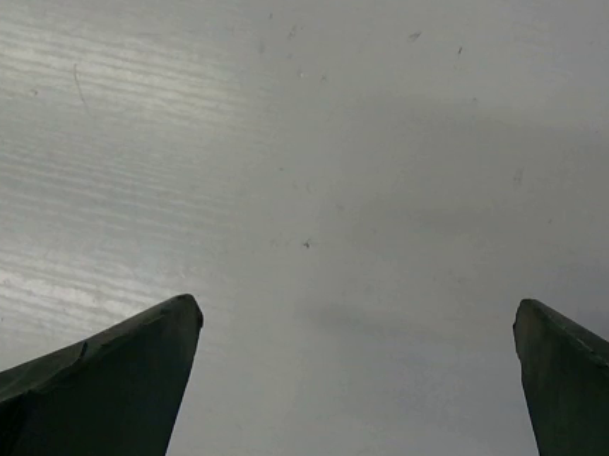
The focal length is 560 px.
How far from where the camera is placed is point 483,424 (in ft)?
0.781

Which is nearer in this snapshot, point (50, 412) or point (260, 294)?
point (50, 412)

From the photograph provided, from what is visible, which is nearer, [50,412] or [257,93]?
[50,412]

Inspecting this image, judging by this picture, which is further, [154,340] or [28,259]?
[28,259]

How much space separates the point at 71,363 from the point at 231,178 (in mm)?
145

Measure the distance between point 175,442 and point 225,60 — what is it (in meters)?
0.166

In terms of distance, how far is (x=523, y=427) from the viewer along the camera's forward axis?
0.237 m

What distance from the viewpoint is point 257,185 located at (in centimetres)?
23.9

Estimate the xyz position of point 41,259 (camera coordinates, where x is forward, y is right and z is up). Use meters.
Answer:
(0.248, -0.110, -0.013)

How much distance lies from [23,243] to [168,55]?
0.328ft

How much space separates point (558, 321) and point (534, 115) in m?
0.137

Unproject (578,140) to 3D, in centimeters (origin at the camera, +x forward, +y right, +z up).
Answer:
(22.6, 11.7, 3.8)

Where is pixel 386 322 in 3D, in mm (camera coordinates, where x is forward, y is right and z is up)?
(238, 36, -41)

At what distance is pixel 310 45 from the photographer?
232 millimetres

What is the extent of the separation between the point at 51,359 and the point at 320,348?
0.149m

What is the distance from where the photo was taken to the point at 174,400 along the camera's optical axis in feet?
0.452

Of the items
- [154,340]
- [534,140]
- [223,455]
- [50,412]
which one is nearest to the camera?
[50,412]

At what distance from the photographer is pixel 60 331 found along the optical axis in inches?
9.85

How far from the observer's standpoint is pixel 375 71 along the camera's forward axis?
0.231m

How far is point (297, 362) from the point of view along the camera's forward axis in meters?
0.243

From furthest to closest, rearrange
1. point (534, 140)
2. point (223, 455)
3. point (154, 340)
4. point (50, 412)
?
point (223, 455)
point (534, 140)
point (154, 340)
point (50, 412)

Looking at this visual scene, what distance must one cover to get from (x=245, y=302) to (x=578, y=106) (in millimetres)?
166

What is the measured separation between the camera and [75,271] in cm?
24.8
